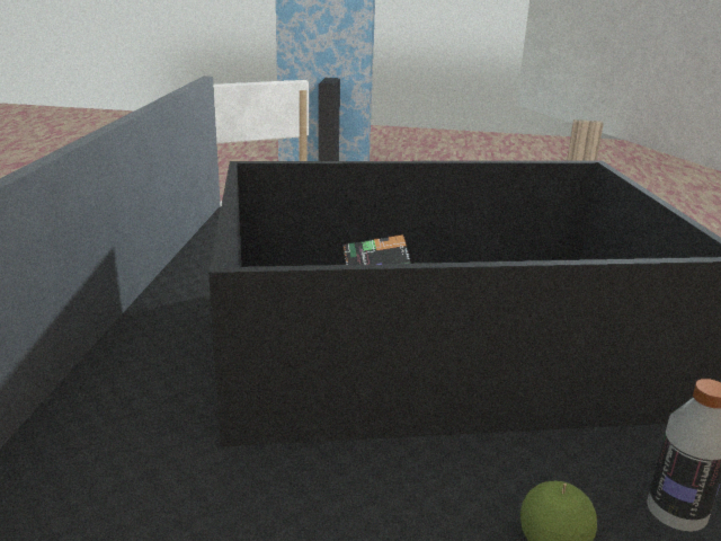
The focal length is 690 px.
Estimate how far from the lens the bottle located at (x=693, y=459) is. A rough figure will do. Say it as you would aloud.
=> Sixty-six centimetres.
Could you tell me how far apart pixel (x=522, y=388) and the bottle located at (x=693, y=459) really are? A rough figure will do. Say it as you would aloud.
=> Twenty centimetres.
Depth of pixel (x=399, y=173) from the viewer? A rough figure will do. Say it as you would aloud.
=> One hundred eight centimetres.
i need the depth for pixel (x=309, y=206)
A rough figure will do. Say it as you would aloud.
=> One hundred nine centimetres.
